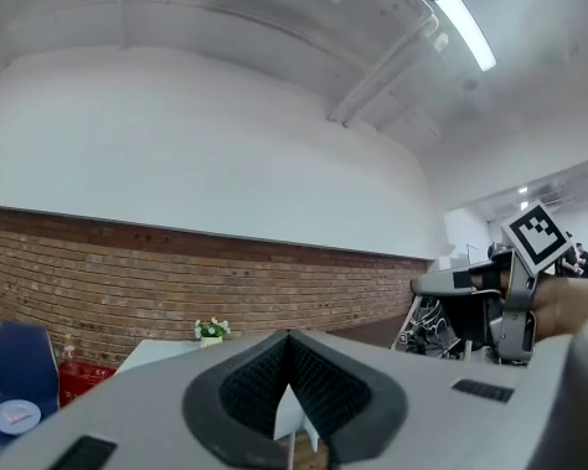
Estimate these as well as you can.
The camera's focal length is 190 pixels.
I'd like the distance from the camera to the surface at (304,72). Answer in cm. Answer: Depth: 154.0 centimeters.
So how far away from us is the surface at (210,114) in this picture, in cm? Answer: Looks like 114.7 centimeters.
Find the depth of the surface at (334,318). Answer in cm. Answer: The depth is 144.1 centimeters.
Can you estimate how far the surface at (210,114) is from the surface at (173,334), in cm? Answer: Approximately 149.2 centimeters.
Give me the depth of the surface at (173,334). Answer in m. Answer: The depth is 0.902 meters.
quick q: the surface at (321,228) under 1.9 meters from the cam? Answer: Yes.
